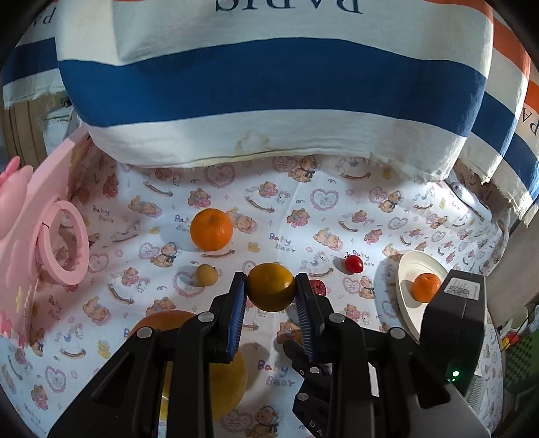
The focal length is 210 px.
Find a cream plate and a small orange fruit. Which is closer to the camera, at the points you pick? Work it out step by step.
Cream plate: at (414, 263), depth ≈ 29.5 cm
Small orange fruit: at (210, 230), depth ≈ 21.8 cm
Depths: 21.8 < 29.5
Answer: small orange fruit
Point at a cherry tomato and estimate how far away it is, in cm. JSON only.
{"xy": [352, 262], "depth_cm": 26.0}
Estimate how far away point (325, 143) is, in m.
0.168
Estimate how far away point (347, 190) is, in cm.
24.4
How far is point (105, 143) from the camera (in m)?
0.124
